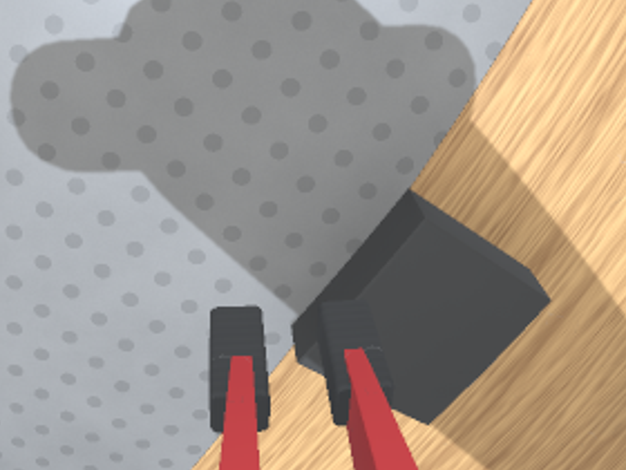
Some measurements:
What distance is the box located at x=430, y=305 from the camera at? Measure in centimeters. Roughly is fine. 23 cm
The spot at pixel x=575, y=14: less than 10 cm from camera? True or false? False
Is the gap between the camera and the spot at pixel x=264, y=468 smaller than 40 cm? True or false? True
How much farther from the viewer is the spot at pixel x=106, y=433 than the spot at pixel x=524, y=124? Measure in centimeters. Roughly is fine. 5 cm
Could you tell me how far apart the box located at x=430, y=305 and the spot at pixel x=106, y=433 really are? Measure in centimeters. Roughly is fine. 14 cm
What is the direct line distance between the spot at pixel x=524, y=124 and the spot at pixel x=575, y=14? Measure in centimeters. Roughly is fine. 4 cm
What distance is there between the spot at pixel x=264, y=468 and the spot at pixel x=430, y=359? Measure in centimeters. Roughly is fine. 9 cm
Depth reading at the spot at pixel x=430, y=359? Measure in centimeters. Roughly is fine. 24 cm
